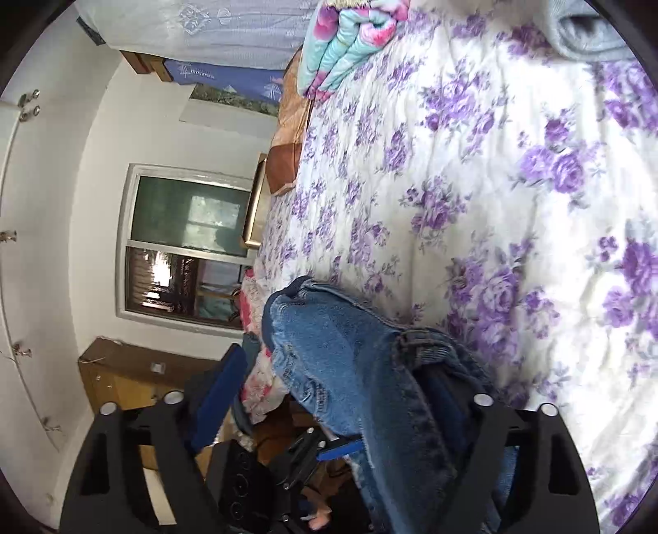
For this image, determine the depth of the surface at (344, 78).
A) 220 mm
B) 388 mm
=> B) 388 mm
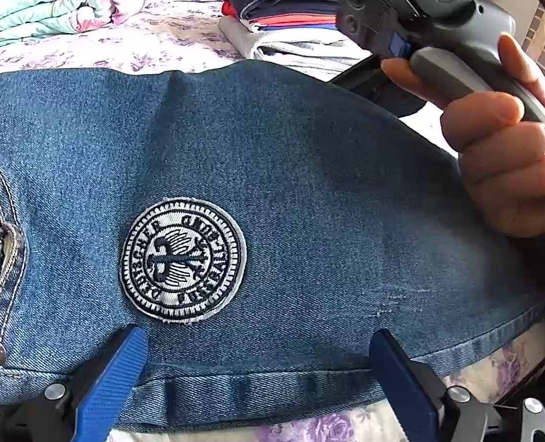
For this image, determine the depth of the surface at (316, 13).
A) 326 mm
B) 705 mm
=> A) 326 mm
